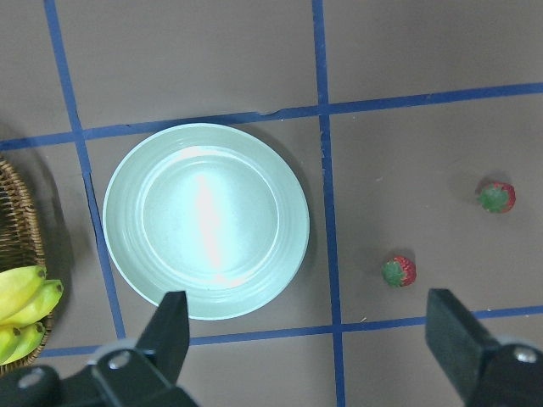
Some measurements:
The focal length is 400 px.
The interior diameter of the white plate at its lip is 188 millimetres.
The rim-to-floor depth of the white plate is 18 millimetres.
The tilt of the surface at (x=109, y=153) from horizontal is 0°.
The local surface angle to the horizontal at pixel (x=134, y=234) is 22°.
